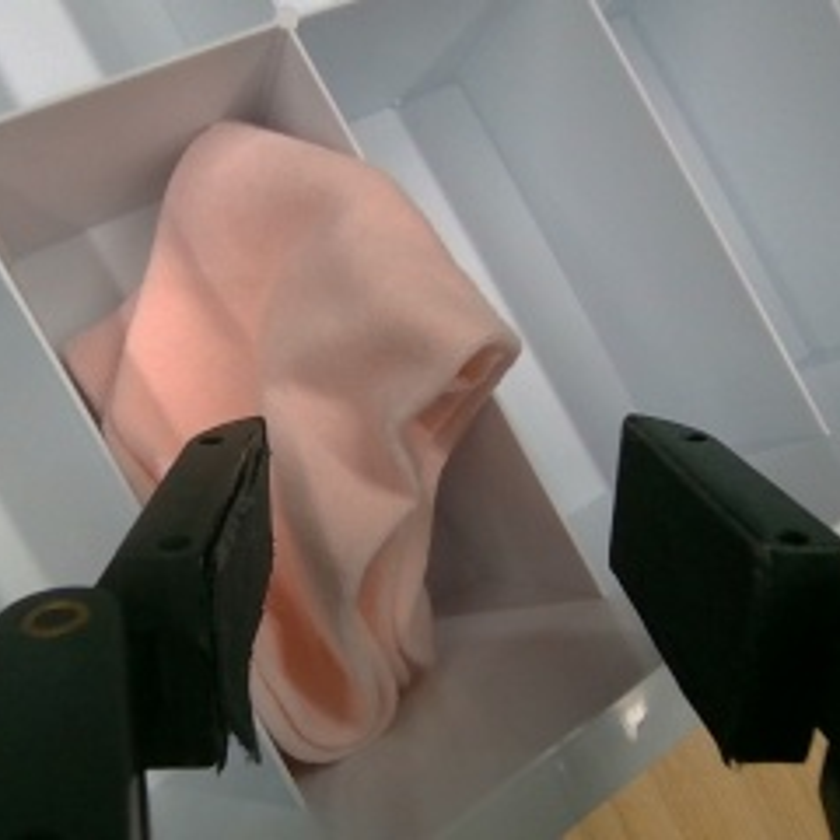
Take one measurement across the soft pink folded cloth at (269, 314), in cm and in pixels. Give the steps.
Real span ~ 9.4 cm
Endpoints: (183, 155), (429, 607)
Span in pixels = sqrt((429 - 183)**2 + (607 - 155)**2) = 515 px
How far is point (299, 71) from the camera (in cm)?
13.2
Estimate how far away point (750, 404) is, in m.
0.162
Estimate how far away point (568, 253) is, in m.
0.190
